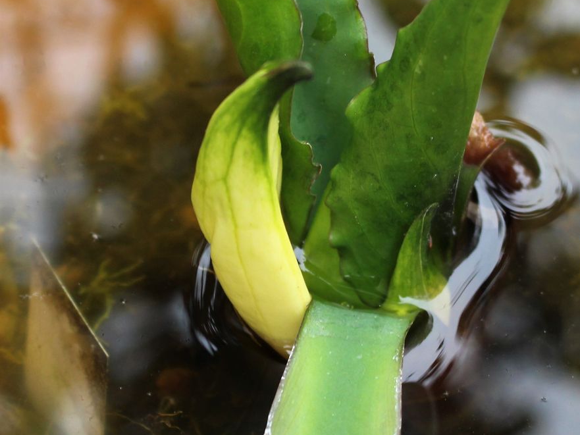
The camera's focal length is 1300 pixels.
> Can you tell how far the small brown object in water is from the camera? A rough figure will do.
33cm.
